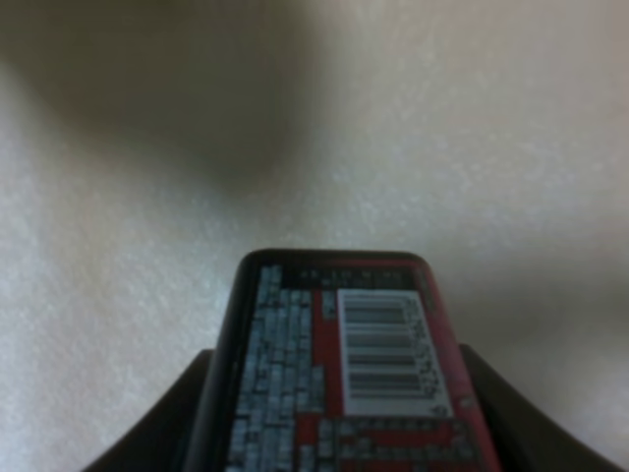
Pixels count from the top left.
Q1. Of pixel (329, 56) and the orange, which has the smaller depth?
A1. no orange in view

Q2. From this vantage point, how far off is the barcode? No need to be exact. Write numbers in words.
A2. nine centimetres

